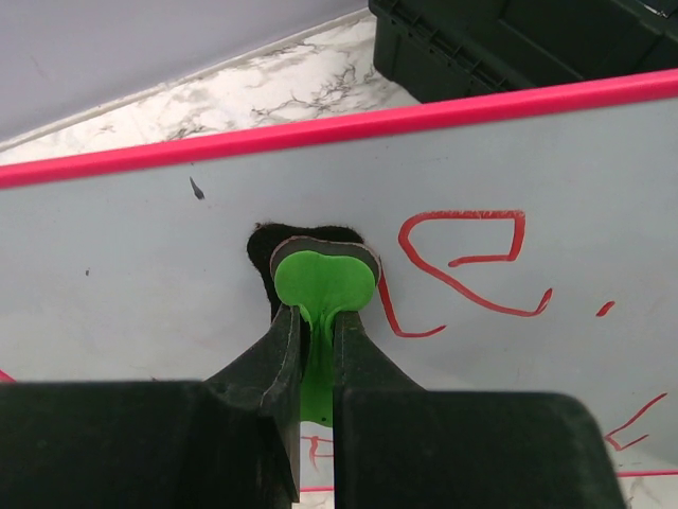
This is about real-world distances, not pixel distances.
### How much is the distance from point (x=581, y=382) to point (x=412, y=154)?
Approximately 6.3in

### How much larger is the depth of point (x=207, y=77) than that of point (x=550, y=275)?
Approximately 14.1in

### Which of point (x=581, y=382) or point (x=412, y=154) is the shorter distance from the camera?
Point (x=412, y=154)

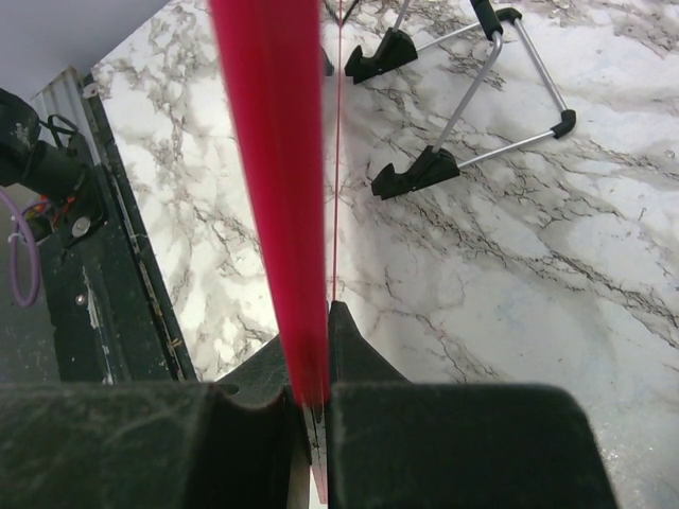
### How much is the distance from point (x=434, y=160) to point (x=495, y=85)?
Approximately 3.9in

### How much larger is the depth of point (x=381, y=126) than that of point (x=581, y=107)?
Approximately 2.9in

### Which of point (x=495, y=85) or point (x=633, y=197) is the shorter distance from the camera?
Point (x=633, y=197)

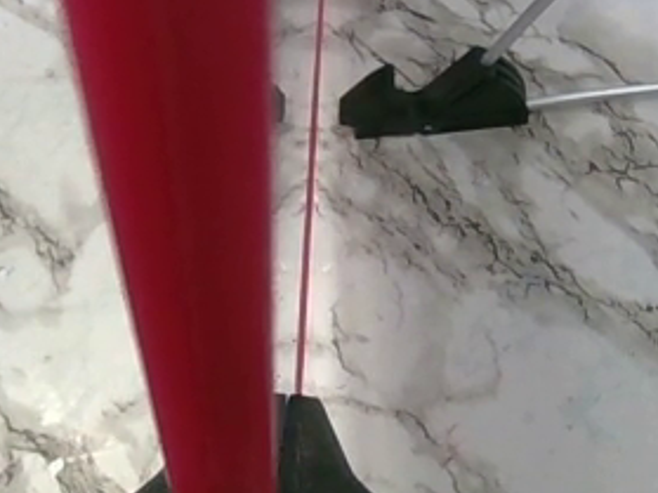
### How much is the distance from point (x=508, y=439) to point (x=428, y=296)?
Approximately 2.5in

